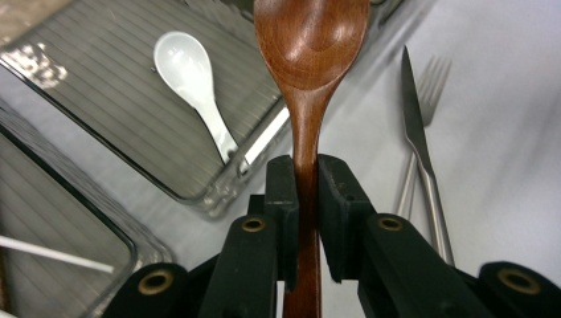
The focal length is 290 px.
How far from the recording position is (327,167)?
8.8 cm

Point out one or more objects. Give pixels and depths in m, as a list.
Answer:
- knife [416, 139]: 0.238 m
- white spoon [192, 82]: 0.233 m
- wooden spoon [307, 100]: 0.086 m

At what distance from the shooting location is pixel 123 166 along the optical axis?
224mm

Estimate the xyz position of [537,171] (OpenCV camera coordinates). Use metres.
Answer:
(0.222, 0.011, 0.244)

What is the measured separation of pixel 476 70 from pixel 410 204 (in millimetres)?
161

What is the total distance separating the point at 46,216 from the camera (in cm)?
20.6

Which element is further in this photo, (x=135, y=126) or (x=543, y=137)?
(x=543, y=137)

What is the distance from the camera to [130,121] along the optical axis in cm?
23.8

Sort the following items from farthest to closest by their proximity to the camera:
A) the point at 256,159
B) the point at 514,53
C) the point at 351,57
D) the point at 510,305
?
the point at 514,53 → the point at 256,159 → the point at 351,57 → the point at 510,305

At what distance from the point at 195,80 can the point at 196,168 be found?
0.073 m

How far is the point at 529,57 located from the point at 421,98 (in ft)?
0.442

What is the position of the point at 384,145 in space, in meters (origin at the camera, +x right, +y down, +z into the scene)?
(0.090, -0.011, 0.244)

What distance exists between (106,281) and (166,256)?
4.3 centimetres

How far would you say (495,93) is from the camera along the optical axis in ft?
0.886

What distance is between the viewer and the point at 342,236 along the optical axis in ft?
0.237

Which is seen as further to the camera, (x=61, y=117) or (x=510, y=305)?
(x=61, y=117)

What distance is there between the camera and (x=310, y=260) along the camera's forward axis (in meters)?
0.088

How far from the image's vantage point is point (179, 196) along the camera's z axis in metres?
0.217
